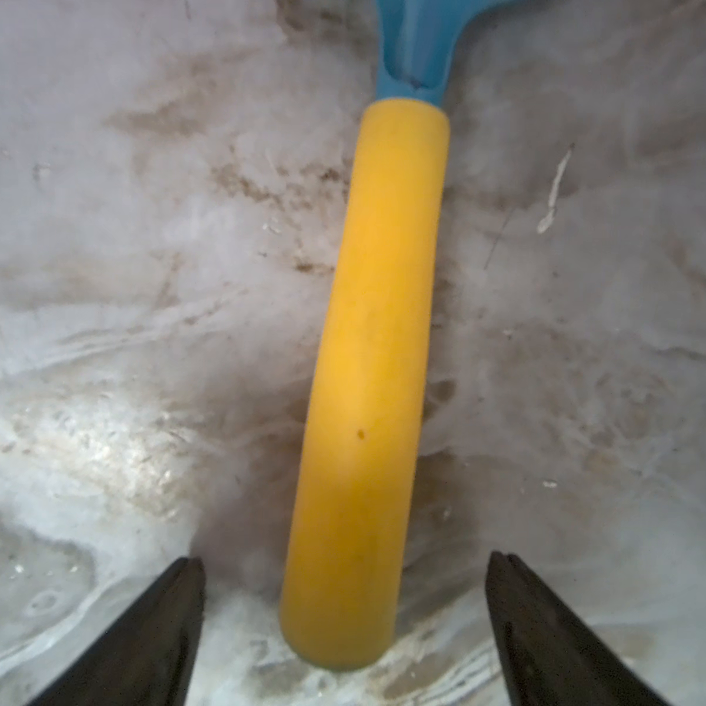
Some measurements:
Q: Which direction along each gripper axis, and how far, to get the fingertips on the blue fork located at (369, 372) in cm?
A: Right: 0.3cm; up: 5.2cm; forward: 0.0cm.
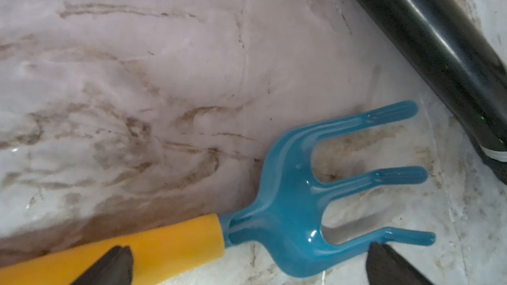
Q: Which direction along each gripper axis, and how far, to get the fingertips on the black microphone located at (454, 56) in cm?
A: Right: 10.9cm; up: 4.6cm; forward: 7.9cm.
